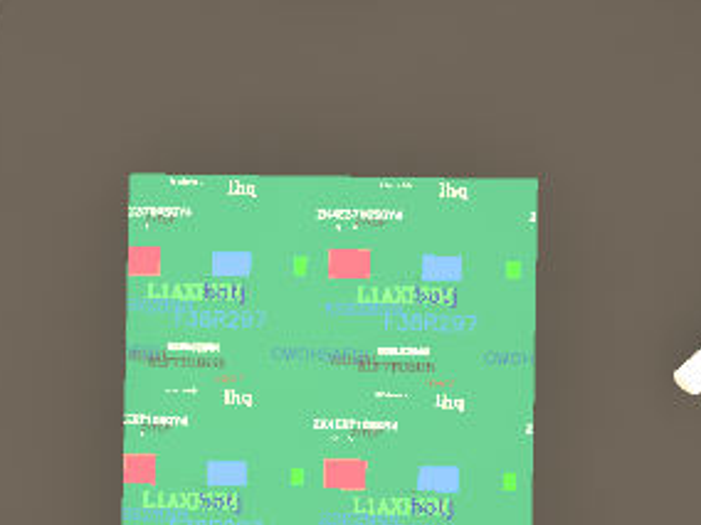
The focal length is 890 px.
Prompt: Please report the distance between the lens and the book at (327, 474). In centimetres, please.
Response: 25.5 cm

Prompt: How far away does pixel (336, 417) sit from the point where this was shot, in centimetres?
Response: 25.7 cm

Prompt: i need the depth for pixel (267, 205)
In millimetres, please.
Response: 260 mm

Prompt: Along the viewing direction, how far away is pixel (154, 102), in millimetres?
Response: 280 mm

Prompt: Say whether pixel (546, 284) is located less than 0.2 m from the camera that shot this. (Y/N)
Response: N

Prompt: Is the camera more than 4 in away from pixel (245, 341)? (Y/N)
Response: Y

